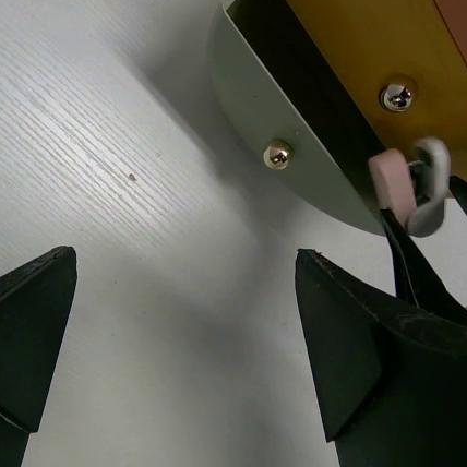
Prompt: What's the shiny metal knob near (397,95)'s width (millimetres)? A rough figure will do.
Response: Approx. 20 mm.

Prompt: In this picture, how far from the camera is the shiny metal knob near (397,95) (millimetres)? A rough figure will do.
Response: Approx. 261 mm.

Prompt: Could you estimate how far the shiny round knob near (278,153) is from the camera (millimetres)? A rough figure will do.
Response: Approx. 313 mm.

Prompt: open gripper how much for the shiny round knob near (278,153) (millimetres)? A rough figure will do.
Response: Approx. 19 mm.

